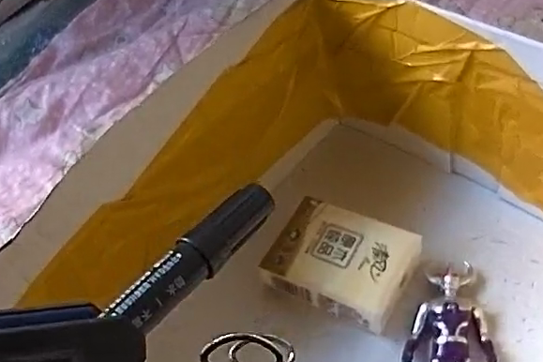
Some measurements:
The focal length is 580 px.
Q1. Point to the tissue pack, then give the depth in mm.
A1. (341,274), 300 mm

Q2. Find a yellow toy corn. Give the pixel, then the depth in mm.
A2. No yellow toy corn in view, so I can't say.

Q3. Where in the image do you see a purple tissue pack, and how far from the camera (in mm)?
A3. This image doesn't seem to have a purple tissue pack in it.

